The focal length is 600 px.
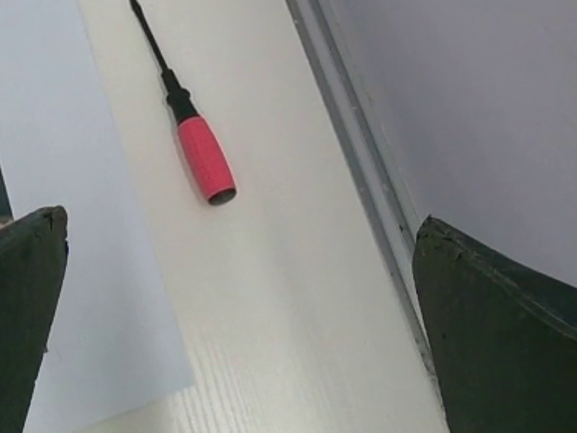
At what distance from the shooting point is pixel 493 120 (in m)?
0.375

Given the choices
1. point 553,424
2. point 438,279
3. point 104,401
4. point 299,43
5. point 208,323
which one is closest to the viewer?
point 553,424

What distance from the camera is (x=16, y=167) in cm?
33.8

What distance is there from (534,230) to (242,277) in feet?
0.580

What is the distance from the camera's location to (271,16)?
1.410 feet

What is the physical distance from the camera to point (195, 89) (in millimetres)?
391

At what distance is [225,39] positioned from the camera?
0.411 metres

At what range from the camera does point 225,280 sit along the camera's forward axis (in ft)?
1.176

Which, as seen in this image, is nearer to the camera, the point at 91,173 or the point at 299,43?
the point at 91,173

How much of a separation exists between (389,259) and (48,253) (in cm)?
29.7

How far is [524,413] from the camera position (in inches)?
3.77

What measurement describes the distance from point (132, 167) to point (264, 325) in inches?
4.85

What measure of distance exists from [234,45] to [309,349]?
0.210 meters

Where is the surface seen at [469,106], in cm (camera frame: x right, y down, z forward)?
(11.6, -7.2, 39.1)

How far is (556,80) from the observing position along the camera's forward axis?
0.327 m

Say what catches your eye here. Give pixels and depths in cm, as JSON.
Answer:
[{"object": "red-handled screwdriver", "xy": [201, 150], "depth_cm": 35.9}]

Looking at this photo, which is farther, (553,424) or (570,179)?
(570,179)

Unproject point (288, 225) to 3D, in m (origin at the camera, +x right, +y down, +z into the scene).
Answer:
(-0.001, 0.005, 0.383)
